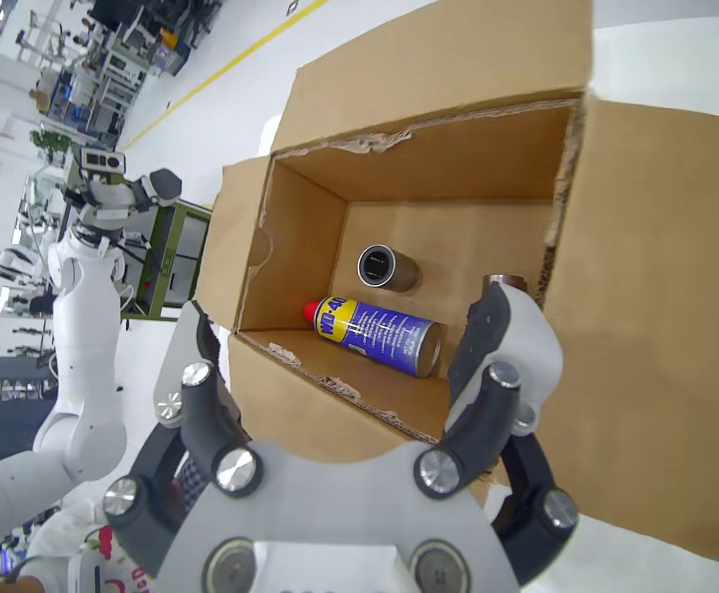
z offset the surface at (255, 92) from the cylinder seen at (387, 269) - 164.0 centimetres.
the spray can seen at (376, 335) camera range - 30.9 centimetres.
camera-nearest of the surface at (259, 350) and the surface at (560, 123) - The surface at (560, 123).
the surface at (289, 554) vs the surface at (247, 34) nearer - The surface at (289, 554).
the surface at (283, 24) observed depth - 187.8 centimetres.
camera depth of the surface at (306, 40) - 166.4 centimetres.
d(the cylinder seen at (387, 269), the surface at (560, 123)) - 19.9 centimetres.
